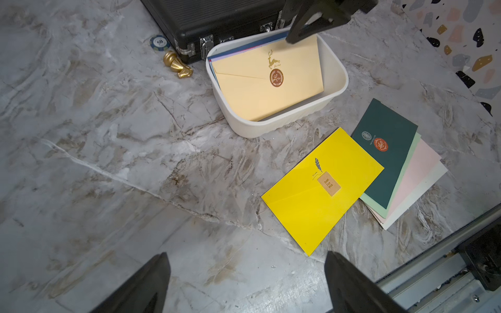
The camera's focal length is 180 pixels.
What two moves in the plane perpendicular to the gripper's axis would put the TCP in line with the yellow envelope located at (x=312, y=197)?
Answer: Right: 11.1 centimeters and down: 9.7 centimeters
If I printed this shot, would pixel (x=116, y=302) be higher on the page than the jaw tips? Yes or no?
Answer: No
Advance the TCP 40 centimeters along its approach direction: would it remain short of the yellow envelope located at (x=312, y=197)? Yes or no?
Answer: No
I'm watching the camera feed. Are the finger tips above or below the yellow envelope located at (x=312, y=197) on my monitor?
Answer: Below
